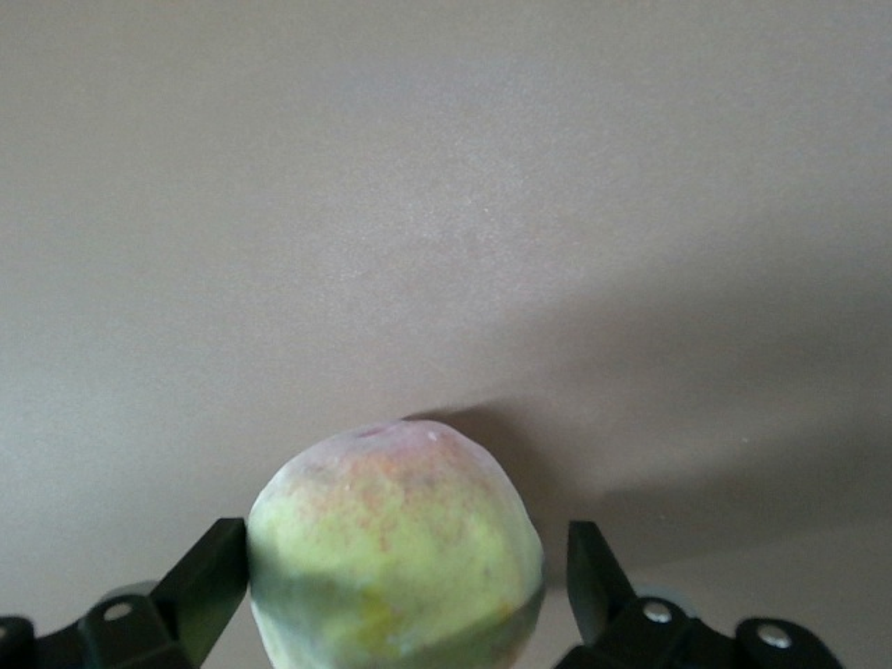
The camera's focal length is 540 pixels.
Fingertips to the fruit near (397,551), what's the distance?
[A] 3.5 cm
[B] 2.0 cm
[C] 1.1 cm
[D] 0.6 cm
Answer: A
